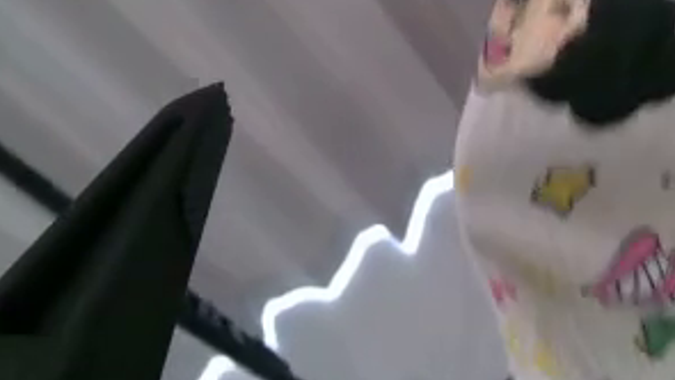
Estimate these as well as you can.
camera-to-spot at (342, 72) distance - 1.4 m.
the spot at (394, 268) camera depth - 1.5 m.
the spot at (364, 90) / the spot at (294, 147) distance - 0.2 m.
Distance (the spot at (376, 319), the spot at (289, 239)) - 0.3 m.
